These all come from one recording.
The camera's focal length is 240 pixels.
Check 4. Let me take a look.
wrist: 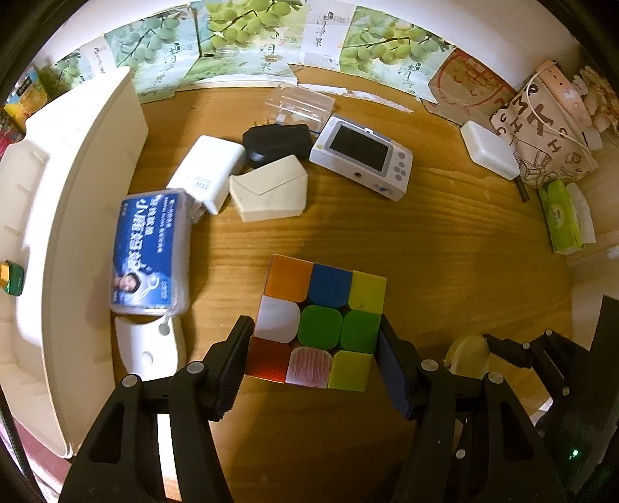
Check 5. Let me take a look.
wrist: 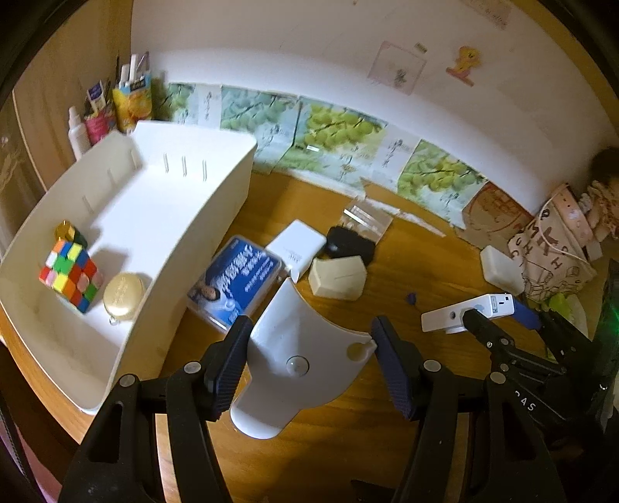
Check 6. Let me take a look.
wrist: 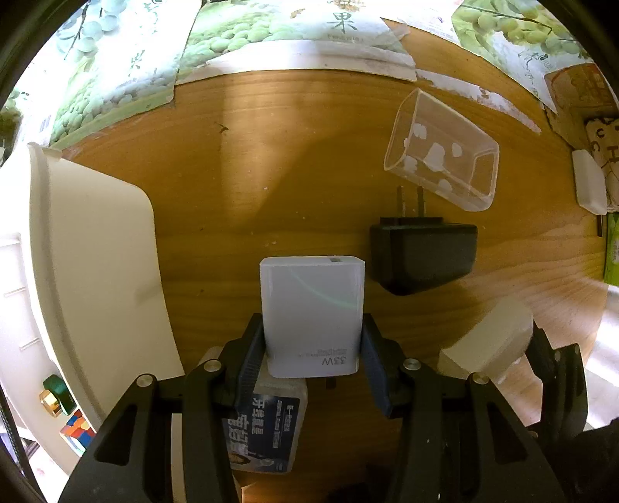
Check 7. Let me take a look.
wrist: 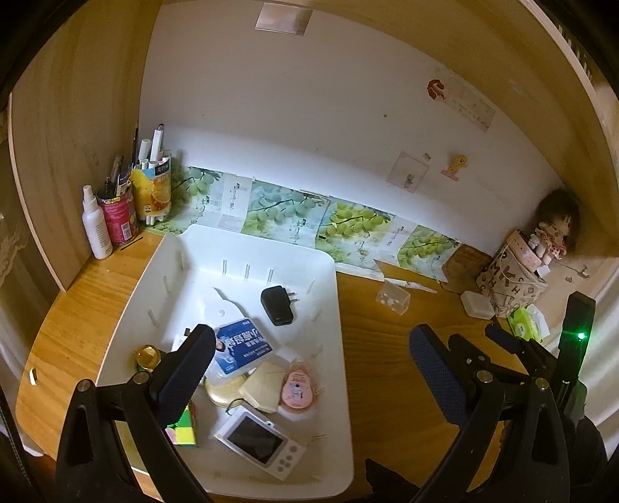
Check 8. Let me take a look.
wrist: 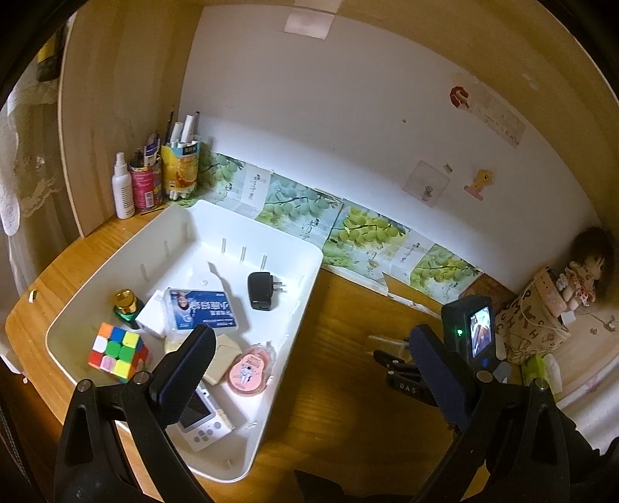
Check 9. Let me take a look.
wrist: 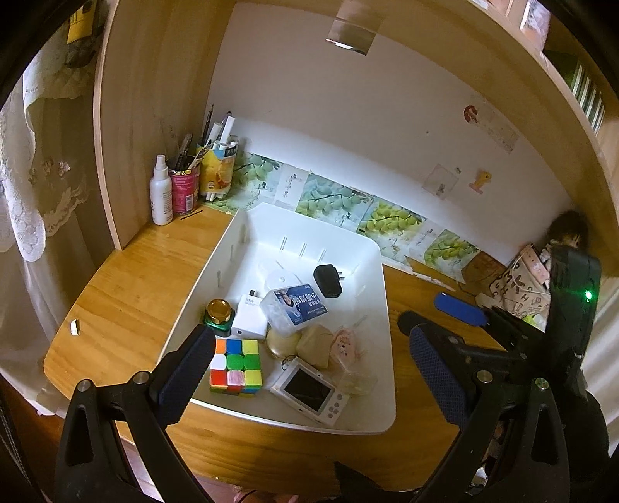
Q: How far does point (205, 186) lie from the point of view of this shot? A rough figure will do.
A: Estimated at 44 cm.
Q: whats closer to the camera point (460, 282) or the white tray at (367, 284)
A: Looks like the white tray at (367, 284).
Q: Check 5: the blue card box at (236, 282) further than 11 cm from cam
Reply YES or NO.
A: YES
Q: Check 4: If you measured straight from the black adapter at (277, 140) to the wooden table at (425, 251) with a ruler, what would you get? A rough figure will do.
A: Just about 17 cm.
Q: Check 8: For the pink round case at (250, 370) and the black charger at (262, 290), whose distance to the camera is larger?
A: I think the black charger.
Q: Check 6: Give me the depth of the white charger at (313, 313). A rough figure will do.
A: That's 10 cm.
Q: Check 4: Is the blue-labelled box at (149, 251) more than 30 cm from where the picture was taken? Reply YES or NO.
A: NO
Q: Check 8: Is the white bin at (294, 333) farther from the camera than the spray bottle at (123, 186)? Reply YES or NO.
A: NO
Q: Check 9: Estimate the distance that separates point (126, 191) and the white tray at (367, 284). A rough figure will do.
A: 42 cm
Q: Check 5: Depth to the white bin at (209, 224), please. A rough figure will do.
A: The white bin at (209, 224) sits about 20 cm away.
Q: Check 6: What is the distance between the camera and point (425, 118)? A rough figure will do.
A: Roughly 11 cm.
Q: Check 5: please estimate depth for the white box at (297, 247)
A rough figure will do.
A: Maybe 25 cm.
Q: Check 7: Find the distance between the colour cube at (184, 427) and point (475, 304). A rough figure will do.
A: Around 62 cm, point to point.
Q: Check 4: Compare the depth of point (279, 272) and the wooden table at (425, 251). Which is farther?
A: Probably the wooden table at (425, 251).
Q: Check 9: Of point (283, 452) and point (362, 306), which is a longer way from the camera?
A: Point (362, 306) is the farther one.
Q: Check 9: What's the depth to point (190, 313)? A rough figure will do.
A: Point (190, 313) sits about 23 cm away.
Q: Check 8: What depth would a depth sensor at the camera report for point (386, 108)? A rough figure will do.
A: The camera is 33 cm from point (386, 108).
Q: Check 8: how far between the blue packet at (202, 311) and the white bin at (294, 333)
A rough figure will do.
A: Close to 11 cm.
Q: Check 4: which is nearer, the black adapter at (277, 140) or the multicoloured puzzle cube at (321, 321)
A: Pretty sure it's the multicoloured puzzle cube.
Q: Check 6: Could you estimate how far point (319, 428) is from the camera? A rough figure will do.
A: Estimated at 14 cm.
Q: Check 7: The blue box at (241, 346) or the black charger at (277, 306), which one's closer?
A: The blue box.
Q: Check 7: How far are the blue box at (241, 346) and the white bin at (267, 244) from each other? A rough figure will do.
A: The distance is about 15 cm.
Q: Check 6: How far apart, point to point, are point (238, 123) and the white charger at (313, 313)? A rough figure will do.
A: Best guess: 10 cm.
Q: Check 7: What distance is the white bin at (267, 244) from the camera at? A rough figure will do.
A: Its depth is about 34 cm.
